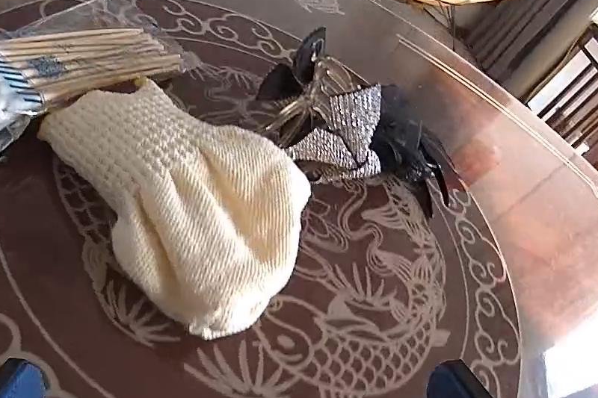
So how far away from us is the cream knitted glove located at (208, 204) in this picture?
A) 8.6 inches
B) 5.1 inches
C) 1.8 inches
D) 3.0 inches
B
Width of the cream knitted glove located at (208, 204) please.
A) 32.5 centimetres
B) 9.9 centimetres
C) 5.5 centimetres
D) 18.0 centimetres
C
